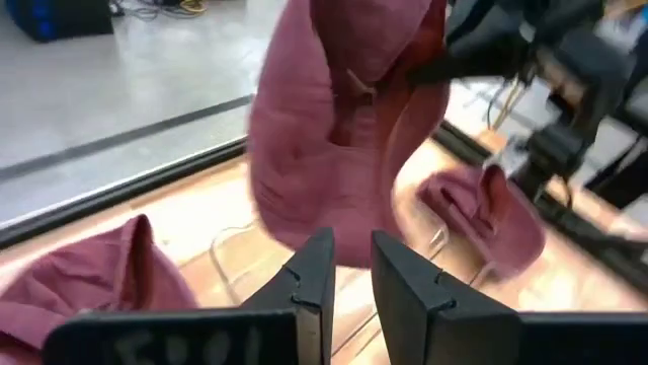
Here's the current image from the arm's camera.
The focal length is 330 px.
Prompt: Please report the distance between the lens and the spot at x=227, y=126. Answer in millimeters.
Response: ~1972 mm

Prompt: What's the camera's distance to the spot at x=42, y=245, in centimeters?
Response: ~40 cm

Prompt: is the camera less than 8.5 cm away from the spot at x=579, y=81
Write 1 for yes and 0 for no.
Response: 0

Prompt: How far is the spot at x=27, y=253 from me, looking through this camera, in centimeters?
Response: ~39 cm

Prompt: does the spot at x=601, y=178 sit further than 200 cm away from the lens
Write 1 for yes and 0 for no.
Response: 0

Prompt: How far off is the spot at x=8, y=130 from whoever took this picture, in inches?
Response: ~64 in

